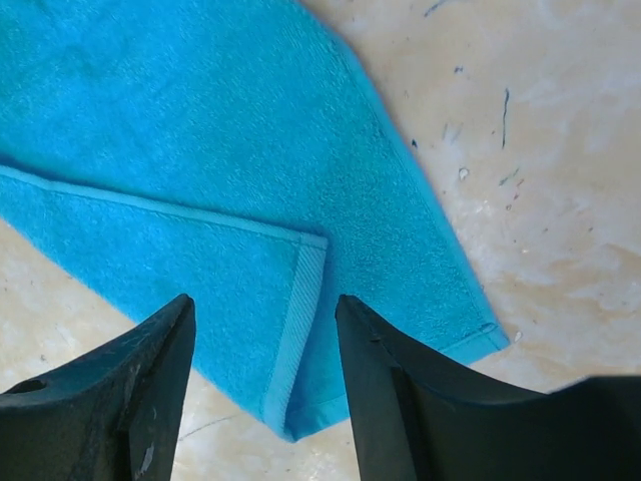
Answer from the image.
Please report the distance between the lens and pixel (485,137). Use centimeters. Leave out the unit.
19.9
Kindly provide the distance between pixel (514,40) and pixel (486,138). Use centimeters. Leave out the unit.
4.1
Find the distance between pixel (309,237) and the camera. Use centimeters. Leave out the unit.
21.3
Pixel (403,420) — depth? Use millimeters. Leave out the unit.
76
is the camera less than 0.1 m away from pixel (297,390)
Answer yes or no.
no
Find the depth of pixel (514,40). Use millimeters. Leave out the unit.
188
